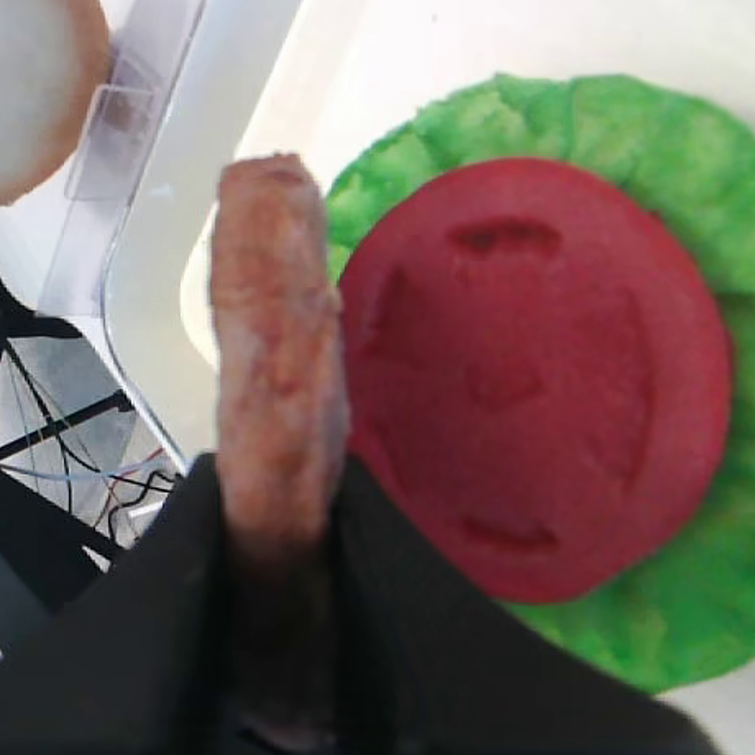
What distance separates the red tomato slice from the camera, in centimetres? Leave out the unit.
14.7
